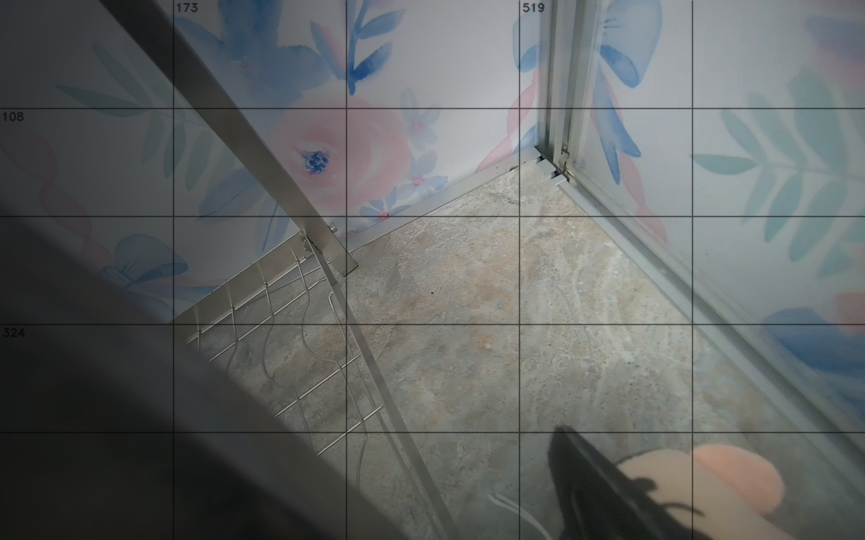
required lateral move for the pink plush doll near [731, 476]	right
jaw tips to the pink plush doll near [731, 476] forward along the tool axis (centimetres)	1.1
